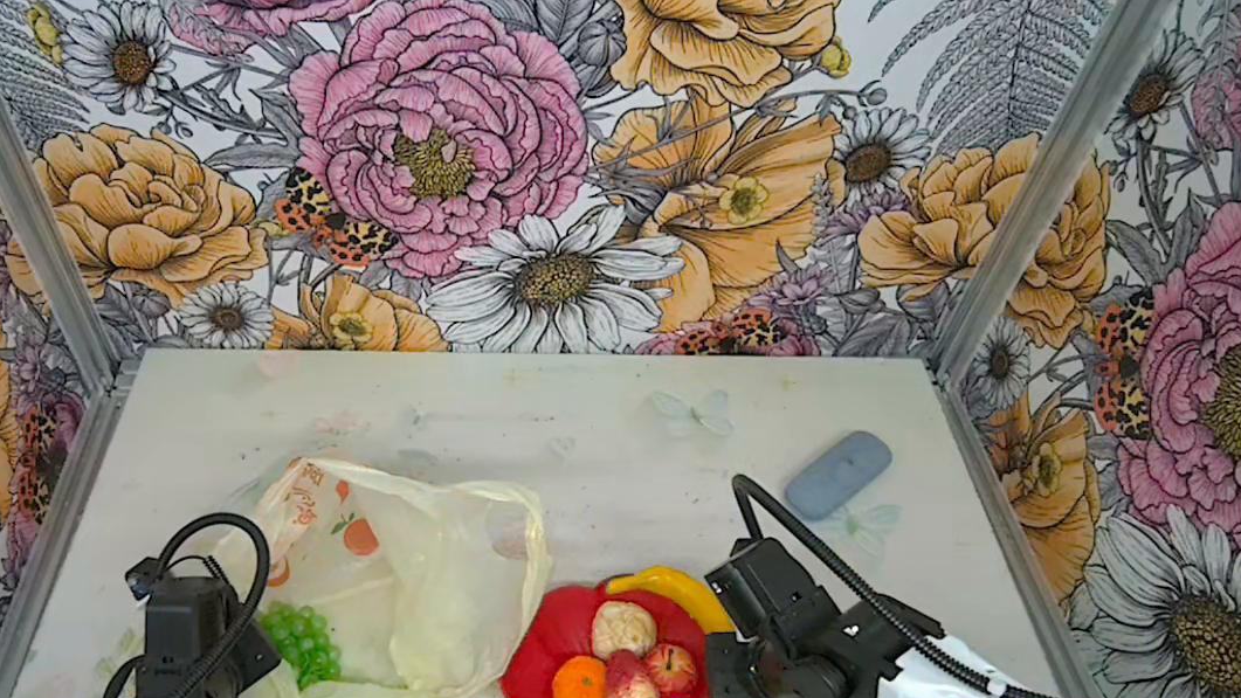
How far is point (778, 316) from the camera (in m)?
1.231
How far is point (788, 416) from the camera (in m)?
1.201
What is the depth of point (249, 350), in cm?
127.3
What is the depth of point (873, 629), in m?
0.593
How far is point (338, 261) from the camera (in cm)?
114.7
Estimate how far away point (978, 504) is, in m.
1.101
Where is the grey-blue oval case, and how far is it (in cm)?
(843, 470), 108.8 cm
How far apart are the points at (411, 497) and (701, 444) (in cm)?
47.0
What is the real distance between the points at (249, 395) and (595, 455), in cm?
48.0
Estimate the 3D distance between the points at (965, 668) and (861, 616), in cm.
7.8
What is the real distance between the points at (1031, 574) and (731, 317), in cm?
49.0
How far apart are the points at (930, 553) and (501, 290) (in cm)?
62.2
